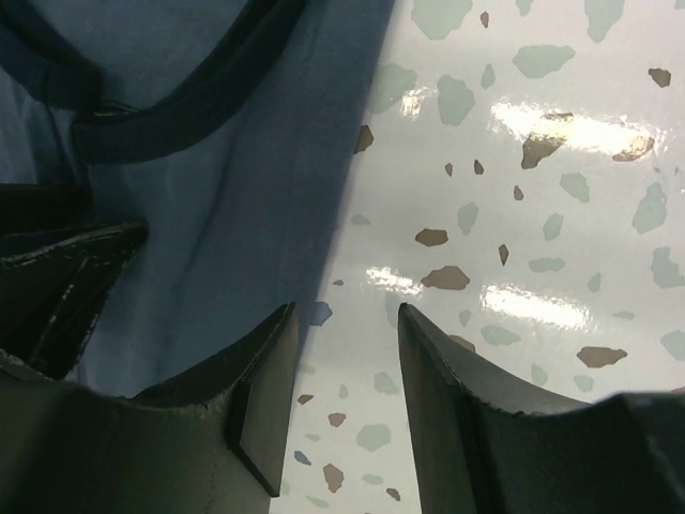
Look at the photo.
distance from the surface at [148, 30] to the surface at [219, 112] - 4.9 centimetres
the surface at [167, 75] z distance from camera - 18.8 centimetres
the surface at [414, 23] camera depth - 16.2 centimetres
